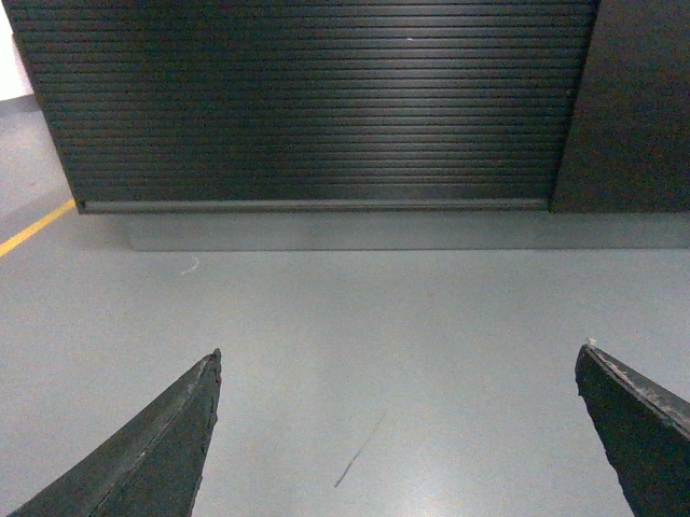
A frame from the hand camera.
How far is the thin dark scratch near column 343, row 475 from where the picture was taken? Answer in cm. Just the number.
69.8

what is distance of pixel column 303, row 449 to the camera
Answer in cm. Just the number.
73.4

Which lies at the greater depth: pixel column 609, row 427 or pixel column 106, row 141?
pixel column 106, row 141

